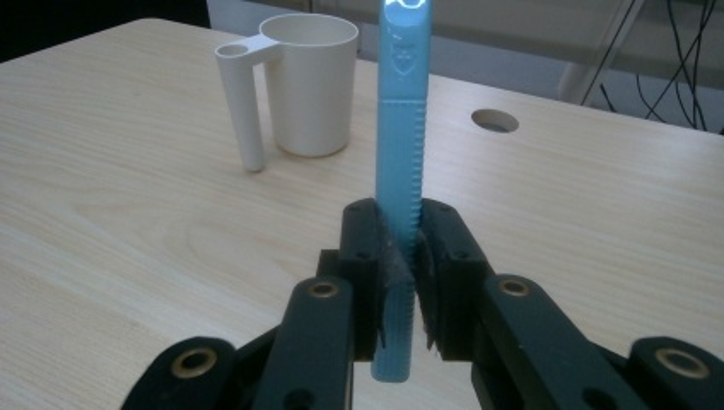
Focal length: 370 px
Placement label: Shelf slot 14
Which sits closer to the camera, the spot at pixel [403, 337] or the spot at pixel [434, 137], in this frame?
the spot at pixel [403, 337]

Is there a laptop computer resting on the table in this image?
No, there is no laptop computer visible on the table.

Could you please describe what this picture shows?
The picture shows a dark gripper grasping a slim, light blue object over a pale wood-grain table, with a white cup standing behind it and some dark cables in the background.

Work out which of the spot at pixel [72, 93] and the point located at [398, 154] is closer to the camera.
the point located at [398, 154]

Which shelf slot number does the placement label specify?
Shelf slot 14

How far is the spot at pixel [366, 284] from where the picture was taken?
70 millimeters

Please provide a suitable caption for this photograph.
A robotic gripper holds a light blue object upright above a wooden table.

